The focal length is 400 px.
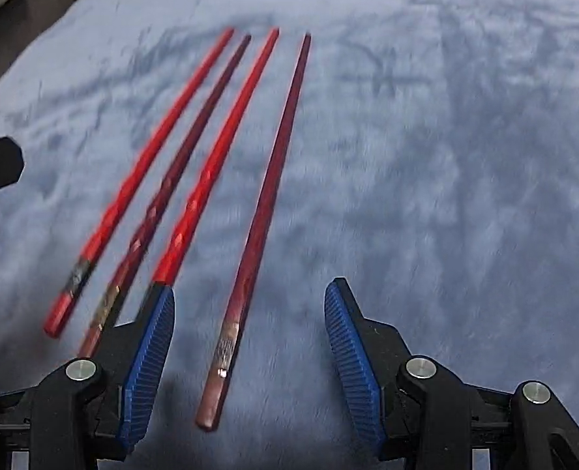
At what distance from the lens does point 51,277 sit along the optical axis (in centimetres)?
16.8

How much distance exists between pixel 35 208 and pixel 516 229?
9.45 inches

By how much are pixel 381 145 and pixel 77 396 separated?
0.544 ft

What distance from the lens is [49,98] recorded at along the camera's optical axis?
0.256 m

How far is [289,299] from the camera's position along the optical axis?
0.153m

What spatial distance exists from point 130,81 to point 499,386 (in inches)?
10.82

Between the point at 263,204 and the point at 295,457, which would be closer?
the point at 295,457

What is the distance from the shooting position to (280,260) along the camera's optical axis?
0.533ft

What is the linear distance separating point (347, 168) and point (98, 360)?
0.448 ft

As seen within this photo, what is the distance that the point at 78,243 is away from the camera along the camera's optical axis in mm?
177

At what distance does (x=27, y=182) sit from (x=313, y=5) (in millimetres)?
245

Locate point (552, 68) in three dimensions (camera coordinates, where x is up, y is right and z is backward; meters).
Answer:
(0.098, 0.170, -0.200)

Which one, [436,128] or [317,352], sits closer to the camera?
[317,352]

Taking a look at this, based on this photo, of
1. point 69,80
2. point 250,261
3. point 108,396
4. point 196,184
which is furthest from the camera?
point 69,80

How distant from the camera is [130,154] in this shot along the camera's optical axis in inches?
8.11

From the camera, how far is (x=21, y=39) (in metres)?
0.519

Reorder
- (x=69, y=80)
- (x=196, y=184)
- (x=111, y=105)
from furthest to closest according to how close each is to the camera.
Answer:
(x=69, y=80) → (x=111, y=105) → (x=196, y=184)

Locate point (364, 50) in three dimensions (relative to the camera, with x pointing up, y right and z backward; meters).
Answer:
(0.114, 0.050, -0.233)

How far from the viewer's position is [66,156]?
0.212 metres

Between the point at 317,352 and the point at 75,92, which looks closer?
the point at 317,352

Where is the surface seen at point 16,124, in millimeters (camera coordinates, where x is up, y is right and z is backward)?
(78, -202, -243)

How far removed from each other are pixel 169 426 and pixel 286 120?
6.05 inches

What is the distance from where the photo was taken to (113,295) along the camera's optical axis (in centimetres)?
15.5
